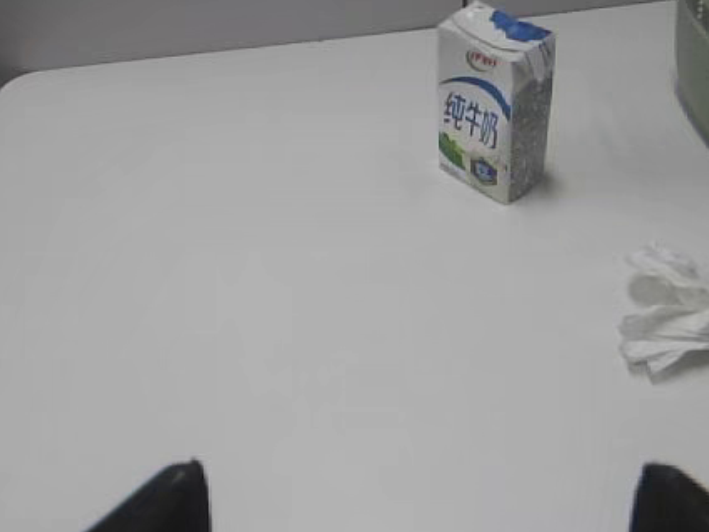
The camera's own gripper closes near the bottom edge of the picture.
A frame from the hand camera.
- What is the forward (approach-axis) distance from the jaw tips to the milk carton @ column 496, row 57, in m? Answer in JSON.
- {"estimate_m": 0.369}
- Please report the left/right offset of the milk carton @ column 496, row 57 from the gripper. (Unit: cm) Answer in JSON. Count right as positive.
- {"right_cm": 4.9}
